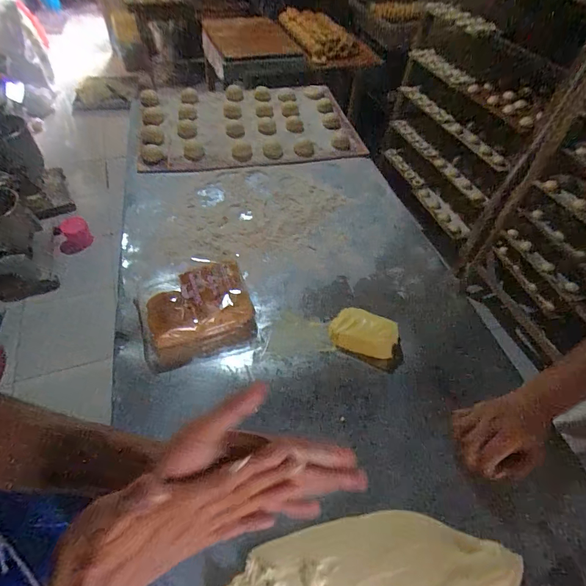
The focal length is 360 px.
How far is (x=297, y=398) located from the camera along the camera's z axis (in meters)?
0.56

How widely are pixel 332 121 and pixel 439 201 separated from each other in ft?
3.63

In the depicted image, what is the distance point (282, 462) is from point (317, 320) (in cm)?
38.1

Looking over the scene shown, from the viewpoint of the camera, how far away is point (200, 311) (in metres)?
0.60

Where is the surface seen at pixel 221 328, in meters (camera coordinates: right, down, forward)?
(-0.123, 0.062, 0.614)

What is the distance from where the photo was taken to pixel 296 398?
558 millimetres

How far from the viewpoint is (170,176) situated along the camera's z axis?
999mm

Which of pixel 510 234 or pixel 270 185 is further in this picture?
pixel 510 234

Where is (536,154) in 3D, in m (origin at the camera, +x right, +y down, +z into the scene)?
(0.937, -0.534, 1.368)

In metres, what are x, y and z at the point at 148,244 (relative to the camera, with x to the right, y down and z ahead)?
(-0.318, -0.107, 0.785)

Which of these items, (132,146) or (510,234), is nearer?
(132,146)

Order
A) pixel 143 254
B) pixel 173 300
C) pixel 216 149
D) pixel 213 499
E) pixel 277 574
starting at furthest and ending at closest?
pixel 216 149 > pixel 143 254 > pixel 173 300 > pixel 277 574 > pixel 213 499

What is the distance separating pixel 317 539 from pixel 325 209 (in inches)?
28.00

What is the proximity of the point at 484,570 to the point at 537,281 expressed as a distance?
1599 millimetres

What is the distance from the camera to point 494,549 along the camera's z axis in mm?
428

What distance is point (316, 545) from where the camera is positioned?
1.366 feet

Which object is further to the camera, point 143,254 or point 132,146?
point 132,146

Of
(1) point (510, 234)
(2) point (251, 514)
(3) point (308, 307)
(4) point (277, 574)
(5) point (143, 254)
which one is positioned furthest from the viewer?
(1) point (510, 234)

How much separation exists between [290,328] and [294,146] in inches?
27.47

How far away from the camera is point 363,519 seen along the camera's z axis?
0.44m

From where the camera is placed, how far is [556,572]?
1.414ft

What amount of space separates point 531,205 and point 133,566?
1.83 m

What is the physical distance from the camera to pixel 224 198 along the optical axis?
92.4cm
